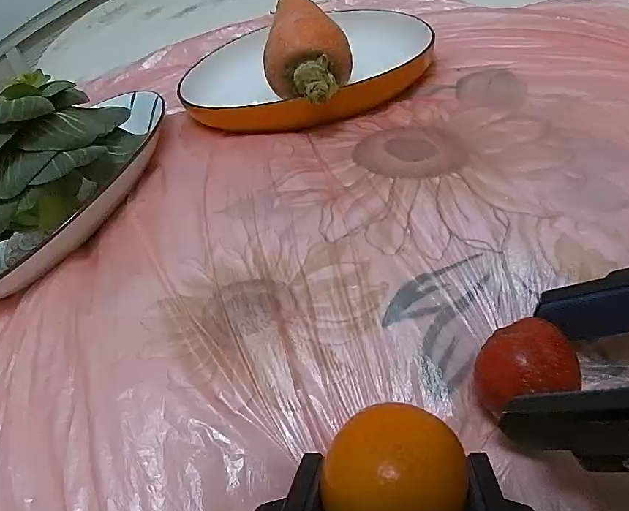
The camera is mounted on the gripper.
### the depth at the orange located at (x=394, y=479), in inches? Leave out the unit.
3.3

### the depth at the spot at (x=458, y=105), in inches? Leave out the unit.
8.8

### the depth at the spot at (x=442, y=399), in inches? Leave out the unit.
4.7

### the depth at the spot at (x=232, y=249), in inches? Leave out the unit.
6.8

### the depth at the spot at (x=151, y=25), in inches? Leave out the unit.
21.4

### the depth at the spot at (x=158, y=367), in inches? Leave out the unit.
5.6

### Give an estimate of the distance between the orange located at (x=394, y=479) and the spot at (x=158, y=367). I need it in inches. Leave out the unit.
3.6

